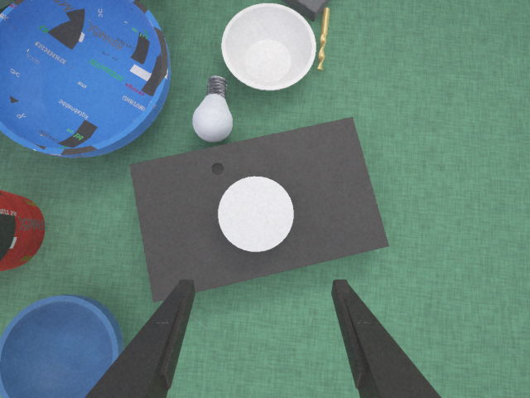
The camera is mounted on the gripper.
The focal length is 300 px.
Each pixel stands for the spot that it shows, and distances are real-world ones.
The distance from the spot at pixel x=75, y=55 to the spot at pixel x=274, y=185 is 221 millimeters.
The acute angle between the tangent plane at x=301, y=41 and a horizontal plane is 54°.
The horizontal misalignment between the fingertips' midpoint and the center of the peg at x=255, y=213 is 39 millimeters.
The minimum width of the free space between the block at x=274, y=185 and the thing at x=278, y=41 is 39 millimeters.
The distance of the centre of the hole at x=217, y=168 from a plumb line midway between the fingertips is 83 millimeters.
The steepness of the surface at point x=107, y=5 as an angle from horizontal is 68°.
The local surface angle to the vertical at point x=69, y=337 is 90°.
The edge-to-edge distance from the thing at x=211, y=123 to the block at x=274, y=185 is 9 millimeters.
